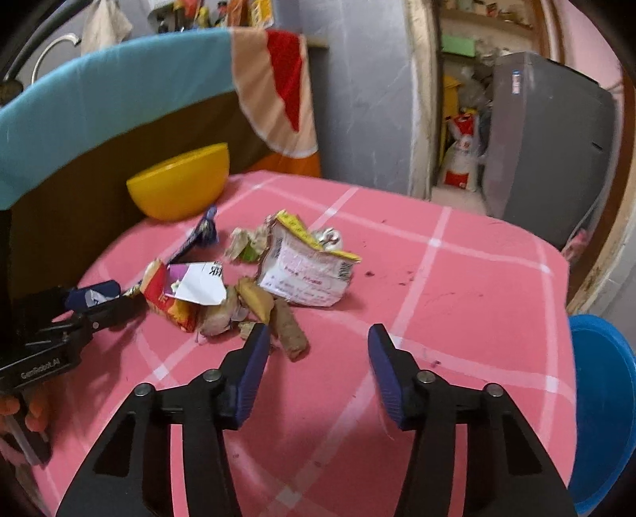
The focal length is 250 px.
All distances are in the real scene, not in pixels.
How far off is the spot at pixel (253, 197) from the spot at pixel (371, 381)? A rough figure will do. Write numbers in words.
nine inches

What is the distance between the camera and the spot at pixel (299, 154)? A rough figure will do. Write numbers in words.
nineteen inches

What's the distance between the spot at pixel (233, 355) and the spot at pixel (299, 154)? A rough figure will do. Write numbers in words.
eighteen inches

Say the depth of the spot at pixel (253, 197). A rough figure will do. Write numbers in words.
eleven inches

